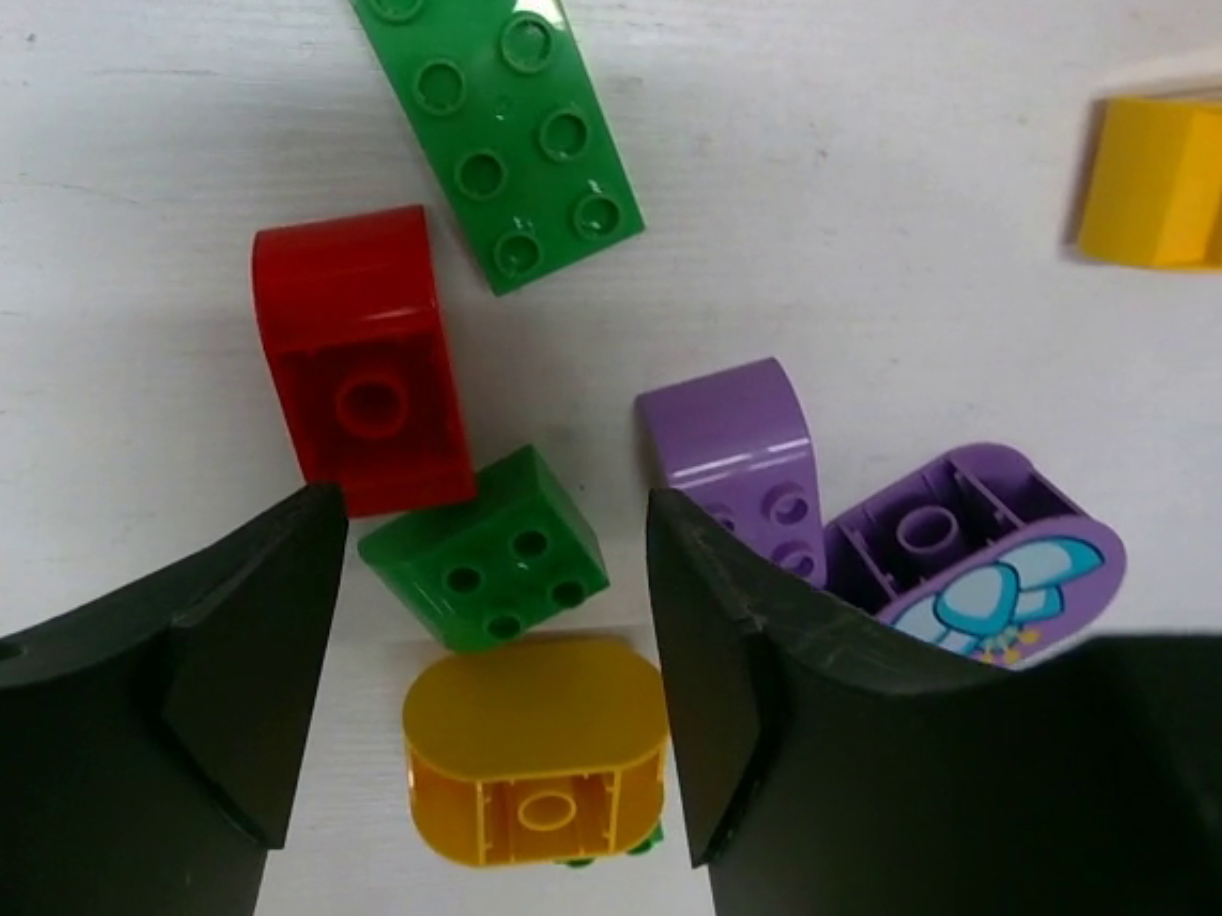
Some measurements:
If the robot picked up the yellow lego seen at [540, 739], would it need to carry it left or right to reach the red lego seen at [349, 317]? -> left
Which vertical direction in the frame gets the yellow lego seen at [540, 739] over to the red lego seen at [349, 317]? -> up
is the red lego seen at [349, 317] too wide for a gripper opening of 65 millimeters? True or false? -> false
